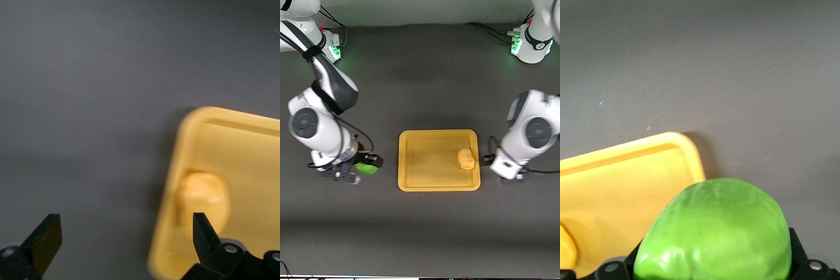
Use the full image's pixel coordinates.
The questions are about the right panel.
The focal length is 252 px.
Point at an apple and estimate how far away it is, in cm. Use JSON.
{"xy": [715, 245], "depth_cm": 10.0}
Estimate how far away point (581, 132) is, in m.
0.375
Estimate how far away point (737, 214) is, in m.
0.112
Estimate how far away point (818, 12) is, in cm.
29.0
